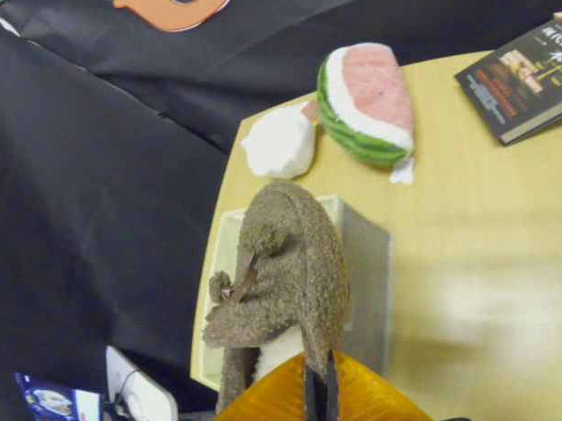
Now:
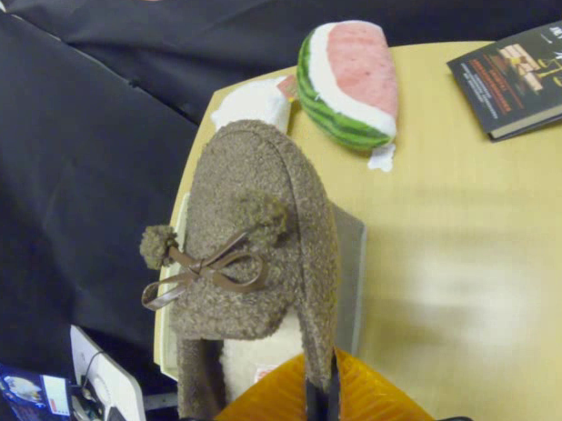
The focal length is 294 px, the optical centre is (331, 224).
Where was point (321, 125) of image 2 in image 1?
[344, 144]
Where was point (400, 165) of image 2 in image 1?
[420, 176]
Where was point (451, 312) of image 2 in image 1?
[477, 313]
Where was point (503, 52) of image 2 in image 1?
[503, 59]
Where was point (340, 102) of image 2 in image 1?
[359, 121]
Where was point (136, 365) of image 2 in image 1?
[173, 382]
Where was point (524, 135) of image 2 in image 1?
[532, 137]
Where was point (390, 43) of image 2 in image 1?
[400, 62]
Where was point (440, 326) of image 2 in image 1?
[467, 328]
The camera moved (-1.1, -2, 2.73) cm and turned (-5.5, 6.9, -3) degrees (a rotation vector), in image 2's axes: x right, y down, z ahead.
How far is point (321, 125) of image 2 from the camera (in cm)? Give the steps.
Match in image 1: (344, 144)
Lens distortion: too large to triangulate
Depth by eye ≈ 40.7 cm
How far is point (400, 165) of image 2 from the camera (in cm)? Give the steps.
Match in image 1: (420, 176)
Lens distortion: too large to triangulate
Depth by eye ≈ 42.3 cm
